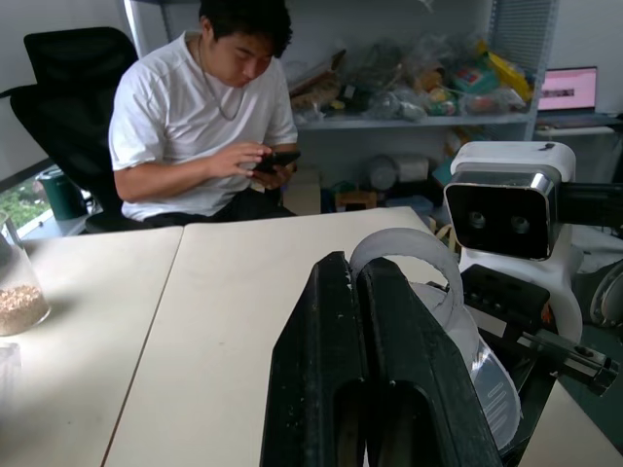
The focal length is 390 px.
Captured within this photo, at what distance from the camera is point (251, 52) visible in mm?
849

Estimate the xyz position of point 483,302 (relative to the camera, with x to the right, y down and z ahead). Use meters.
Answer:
(0.074, 0.029, 0.165)

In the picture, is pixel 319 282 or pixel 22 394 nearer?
pixel 319 282

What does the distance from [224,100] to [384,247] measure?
97.2 cm

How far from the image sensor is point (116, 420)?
0.312 m

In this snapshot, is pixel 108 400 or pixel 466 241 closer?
pixel 466 241

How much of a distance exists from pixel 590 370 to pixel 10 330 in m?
0.499

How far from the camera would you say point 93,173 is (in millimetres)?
1072

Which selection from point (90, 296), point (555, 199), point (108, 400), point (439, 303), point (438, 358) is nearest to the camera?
point (438, 358)

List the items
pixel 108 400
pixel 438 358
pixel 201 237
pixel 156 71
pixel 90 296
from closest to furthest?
pixel 438 358
pixel 108 400
pixel 90 296
pixel 201 237
pixel 156 71

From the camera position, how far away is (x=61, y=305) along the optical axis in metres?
0.446

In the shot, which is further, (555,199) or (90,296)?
(90,296)

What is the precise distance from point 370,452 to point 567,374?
120 mm

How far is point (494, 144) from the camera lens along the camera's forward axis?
6.54 inches

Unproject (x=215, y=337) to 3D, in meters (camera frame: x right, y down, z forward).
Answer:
(-0.101, 0.106, 0.398)

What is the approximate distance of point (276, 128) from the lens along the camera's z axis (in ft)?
3.680

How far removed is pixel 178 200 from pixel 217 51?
0.383m

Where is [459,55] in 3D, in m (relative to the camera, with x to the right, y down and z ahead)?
(0.583, -0.713, 1.508)

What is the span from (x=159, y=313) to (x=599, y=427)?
16.95 inches

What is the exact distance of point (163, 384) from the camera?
34.4 cm

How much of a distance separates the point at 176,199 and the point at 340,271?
0.993 metres

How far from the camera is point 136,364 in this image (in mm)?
366

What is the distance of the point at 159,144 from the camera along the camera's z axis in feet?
3.035
